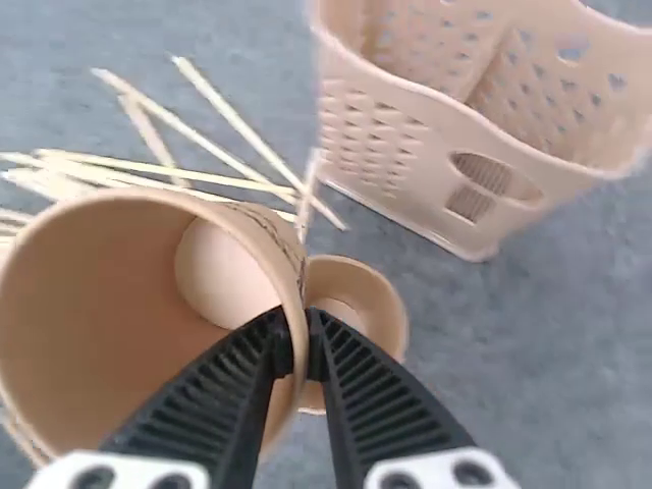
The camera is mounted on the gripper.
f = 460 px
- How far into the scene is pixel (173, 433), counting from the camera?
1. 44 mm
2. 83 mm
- 2. 83 mm
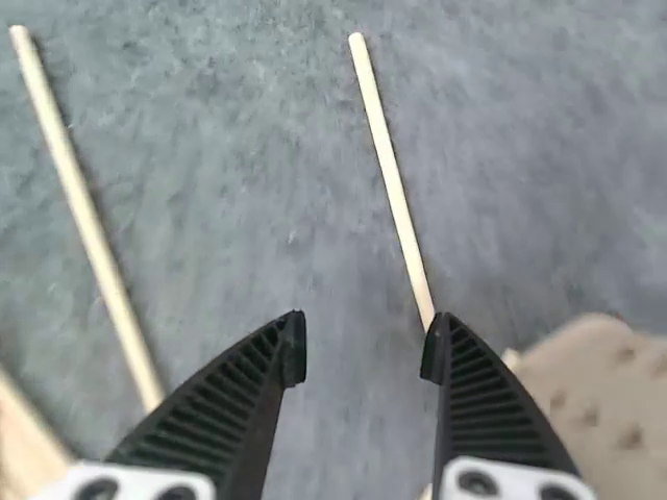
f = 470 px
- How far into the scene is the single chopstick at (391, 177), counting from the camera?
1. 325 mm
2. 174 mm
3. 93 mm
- 2. 174 mm
